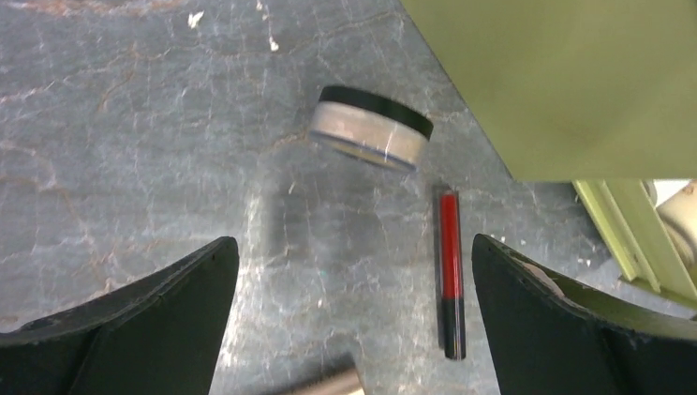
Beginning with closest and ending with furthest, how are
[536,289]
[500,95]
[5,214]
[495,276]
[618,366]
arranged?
[618,366] < [536,289] < [495,276] < [500,95] < [5,214]

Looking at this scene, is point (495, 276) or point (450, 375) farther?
point (450, 375)

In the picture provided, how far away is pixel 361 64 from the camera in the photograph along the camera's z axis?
0.245m

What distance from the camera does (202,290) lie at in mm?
114

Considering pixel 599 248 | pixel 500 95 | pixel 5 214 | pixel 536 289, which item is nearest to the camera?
pixel 536 289

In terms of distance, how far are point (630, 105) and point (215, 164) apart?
0.205 meters

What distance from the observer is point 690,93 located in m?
0.111

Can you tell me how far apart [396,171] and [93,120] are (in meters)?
0.180

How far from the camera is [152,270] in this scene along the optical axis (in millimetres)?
242

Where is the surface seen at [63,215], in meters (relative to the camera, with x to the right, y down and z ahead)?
(-0.165, 0.010, 0.237)

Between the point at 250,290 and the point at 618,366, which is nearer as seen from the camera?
the point at 618,366

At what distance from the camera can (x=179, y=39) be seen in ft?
0.779

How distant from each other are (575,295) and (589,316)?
0.014 meters

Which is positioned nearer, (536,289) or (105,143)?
(536,289)

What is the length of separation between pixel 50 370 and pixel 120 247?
0.203 meters

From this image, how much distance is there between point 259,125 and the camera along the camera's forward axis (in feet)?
0.795

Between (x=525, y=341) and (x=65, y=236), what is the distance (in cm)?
25.0

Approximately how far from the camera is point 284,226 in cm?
24.6

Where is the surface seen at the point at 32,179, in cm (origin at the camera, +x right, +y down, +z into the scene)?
(-18.2, -1.0, 23.5)

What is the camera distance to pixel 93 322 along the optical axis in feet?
0.244

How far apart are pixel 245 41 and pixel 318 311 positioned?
0.168 metres

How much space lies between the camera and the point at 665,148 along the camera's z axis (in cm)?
13.1

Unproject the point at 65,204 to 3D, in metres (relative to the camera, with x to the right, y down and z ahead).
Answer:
(-0.164, 0.004, 0.237)
